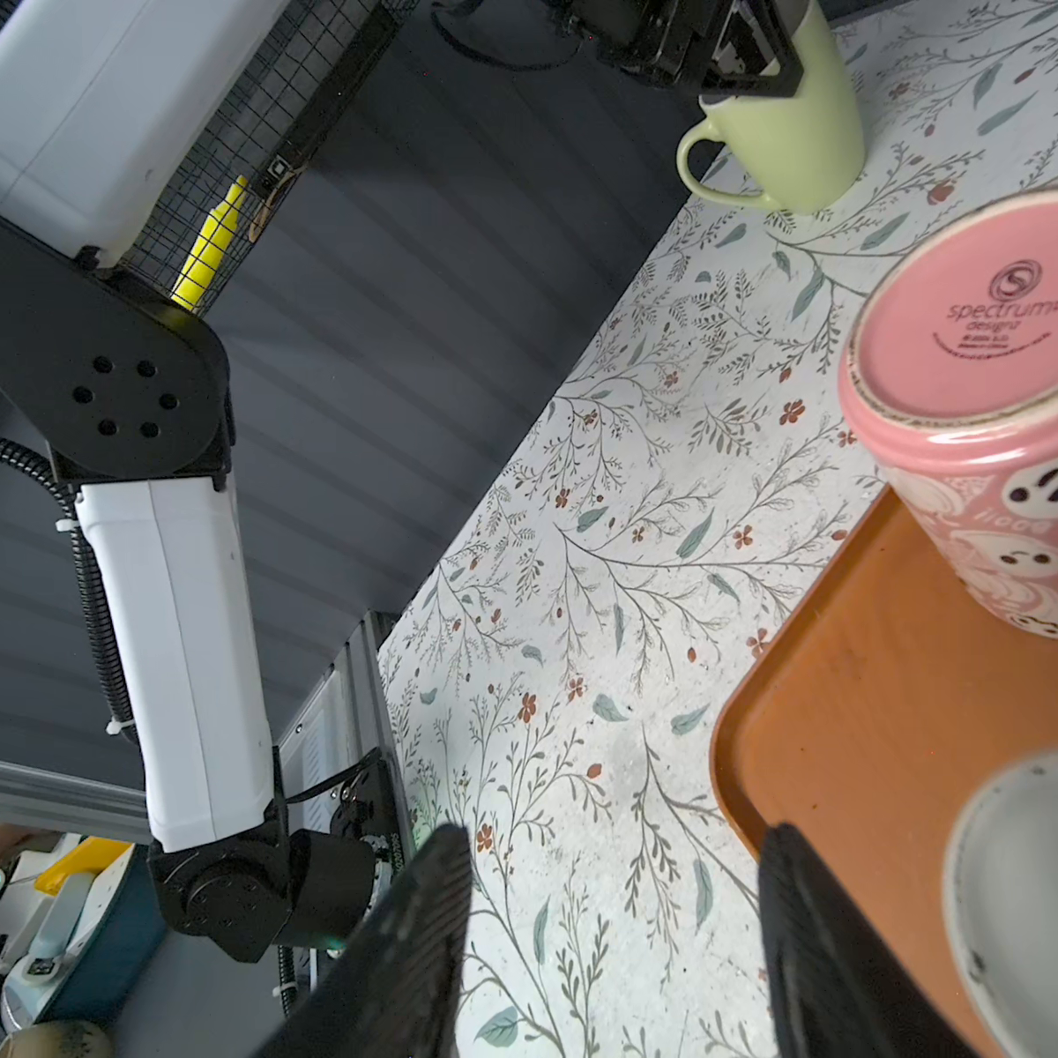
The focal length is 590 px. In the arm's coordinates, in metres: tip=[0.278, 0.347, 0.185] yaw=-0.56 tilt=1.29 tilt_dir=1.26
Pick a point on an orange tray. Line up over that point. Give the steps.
Orange tray: pixel (898, 697)
Going straight down, the gripper lands at: (953, 967)
Gap right in the picture ≈ 0.011 m (measured in the arm's xy plane; from this camera angle, the point appears left of the landing spot)
Gap up in the picture ≈ 0.082 m
Picture right, in the arm's axes = (cos(yaw), sin(yaw)) = (cos(-0.56), sin(-0.56)) = (0.847, -0.531)
Picture up, in the arm's axes = (-sin(yaw), cos(yaw)) = (0.531, 0.847)
Move = gap right × picture right + gap up × picture up = 0.011 × (0.847, -0.531) + 0.082 × (0.531, 0.847) = (0.053, 0.064) m
Target = tip + move = (0.278, 0.347) + (0.053, 0.064) = (0.331, 0.411) m
Distance to move = √(0.053² + 0.064²) = 0.083 m
Already lined up (within 0.02 m)? 0.083 ≥ 0.02, so no
